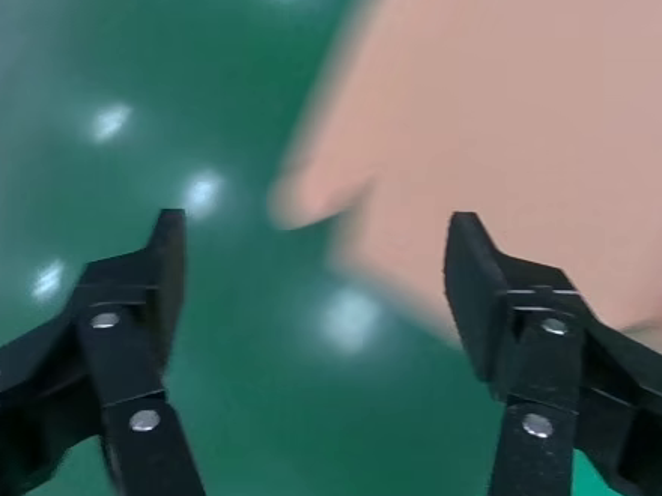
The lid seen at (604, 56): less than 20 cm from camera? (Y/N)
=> N.
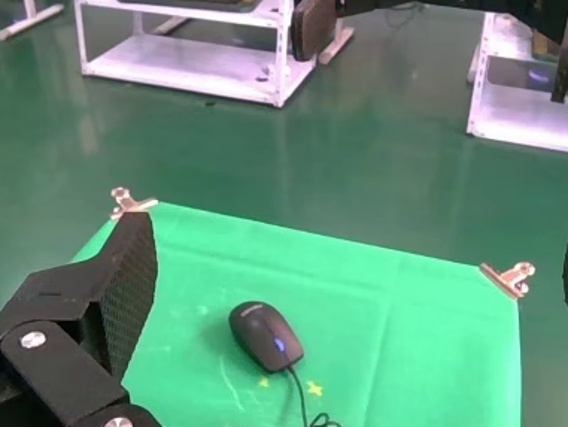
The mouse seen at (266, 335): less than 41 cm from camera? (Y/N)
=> N.
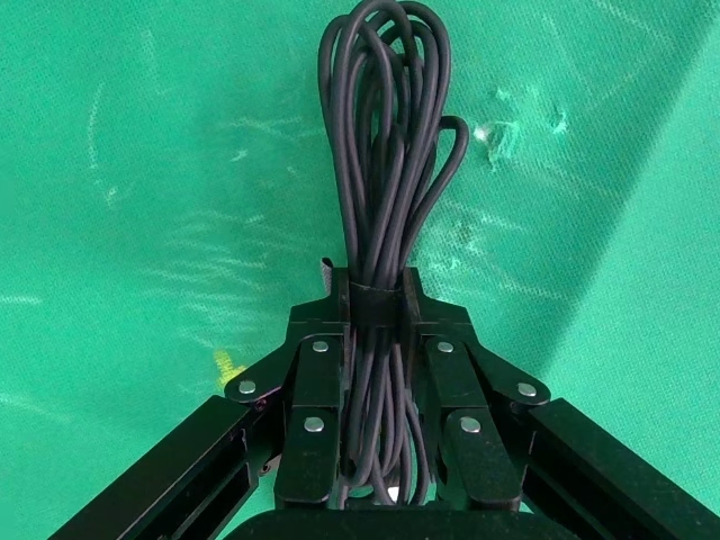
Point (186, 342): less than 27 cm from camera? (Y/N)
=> Y.
